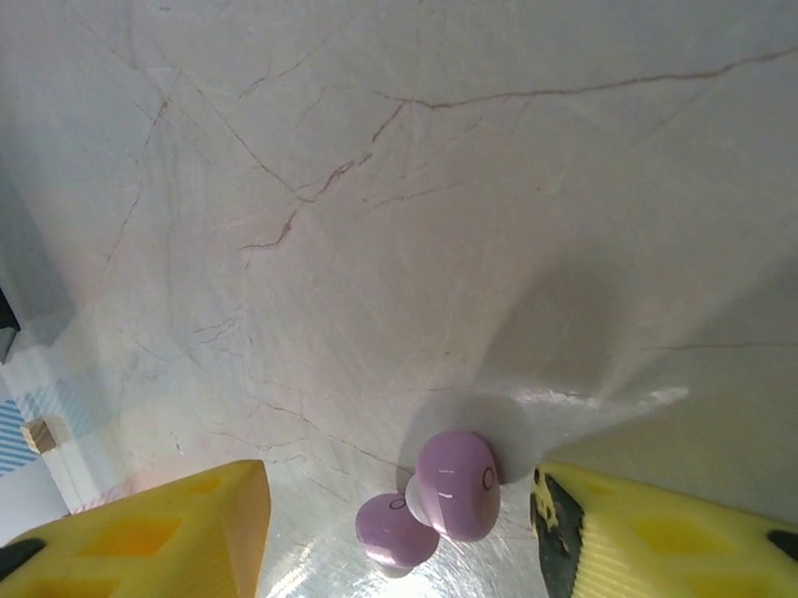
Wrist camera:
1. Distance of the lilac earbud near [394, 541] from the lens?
roughly 4.3 inches
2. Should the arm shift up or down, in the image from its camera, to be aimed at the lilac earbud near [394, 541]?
down
